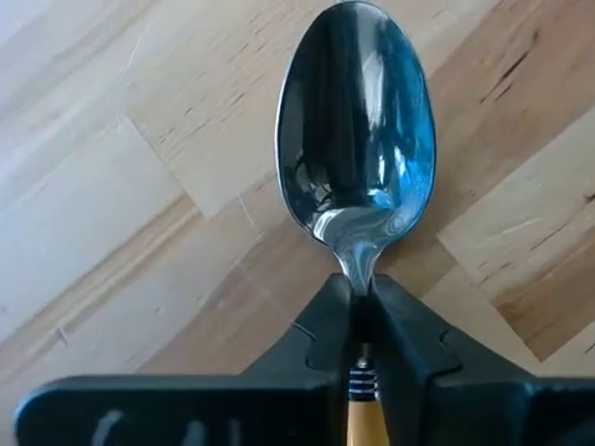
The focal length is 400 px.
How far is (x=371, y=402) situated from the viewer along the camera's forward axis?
9.6 centimetres

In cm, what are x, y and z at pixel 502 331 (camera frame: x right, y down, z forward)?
(5.5, 2.9, 10.2)

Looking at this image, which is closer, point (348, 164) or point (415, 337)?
point (415, 337)

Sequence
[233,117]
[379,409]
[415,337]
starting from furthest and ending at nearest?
1. [233,117]
2. [379,409]
3. [415,337]

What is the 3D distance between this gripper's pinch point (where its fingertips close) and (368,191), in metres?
0.029

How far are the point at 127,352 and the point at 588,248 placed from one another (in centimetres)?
13.0

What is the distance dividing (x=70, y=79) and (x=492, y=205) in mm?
129

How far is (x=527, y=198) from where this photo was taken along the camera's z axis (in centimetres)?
10.4

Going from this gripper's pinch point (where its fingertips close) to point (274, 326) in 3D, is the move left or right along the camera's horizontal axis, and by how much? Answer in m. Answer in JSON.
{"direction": "left", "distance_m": 0.025}

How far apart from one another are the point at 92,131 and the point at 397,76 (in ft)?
0.295

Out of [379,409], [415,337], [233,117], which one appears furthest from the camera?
[233,117]

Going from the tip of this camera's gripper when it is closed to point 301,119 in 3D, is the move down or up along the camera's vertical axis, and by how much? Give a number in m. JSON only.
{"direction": "up", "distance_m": 0.046}

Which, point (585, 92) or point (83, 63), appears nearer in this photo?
point (585, 92)

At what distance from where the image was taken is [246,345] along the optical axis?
0.369ft

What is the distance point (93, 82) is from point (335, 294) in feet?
0.319

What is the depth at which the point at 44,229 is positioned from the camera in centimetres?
12.4

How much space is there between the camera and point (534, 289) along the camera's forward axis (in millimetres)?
102

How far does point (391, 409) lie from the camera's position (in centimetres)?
7.9

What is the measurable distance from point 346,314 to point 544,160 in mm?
71

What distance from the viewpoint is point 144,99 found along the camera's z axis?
0.122 m

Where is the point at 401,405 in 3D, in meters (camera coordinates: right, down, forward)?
(0.019, 0.033, 0.071)

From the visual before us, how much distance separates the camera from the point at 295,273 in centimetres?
11.2

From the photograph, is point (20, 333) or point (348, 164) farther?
point (20, 333)

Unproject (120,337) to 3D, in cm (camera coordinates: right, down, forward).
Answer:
(-5.0, 3.3, 11.8)

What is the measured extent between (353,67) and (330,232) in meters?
0.041

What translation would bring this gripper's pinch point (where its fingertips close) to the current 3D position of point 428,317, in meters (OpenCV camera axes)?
(0.007, -0.002, -0.032)

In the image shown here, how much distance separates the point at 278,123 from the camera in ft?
0.338
